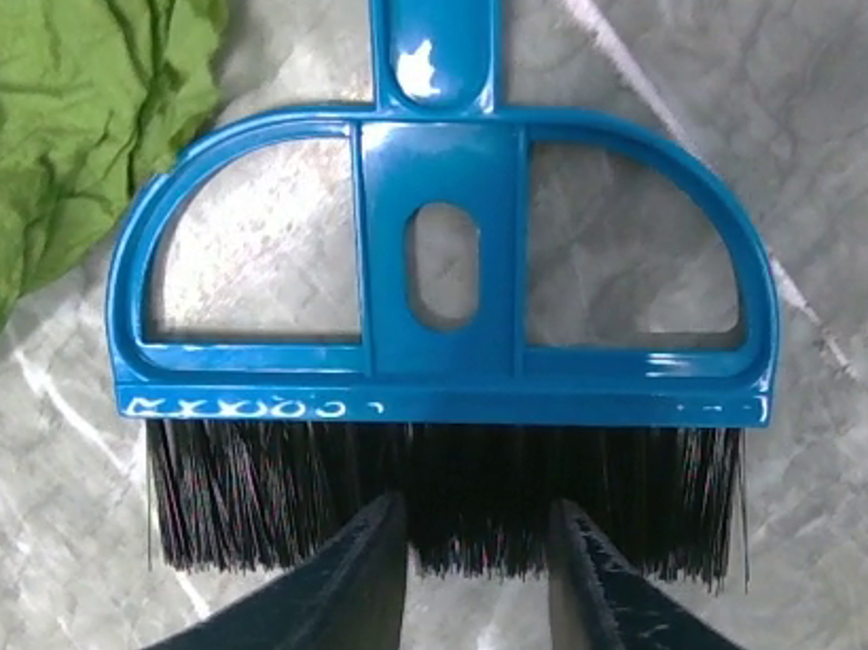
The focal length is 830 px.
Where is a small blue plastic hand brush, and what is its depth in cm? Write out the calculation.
Position in the image: (445, 263)
Edges: (121, 228), (761, 246)
Apparent size = √((761 - 121)² + (246 - 228)²) = 640 px
True size ≈ 10.0 cm
Distance = focal length · true size / apparent size = 830 · 10.0 / 640 = 13.0 cm
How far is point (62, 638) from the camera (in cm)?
16.5
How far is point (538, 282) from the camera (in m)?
0.135
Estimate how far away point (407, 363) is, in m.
0.136
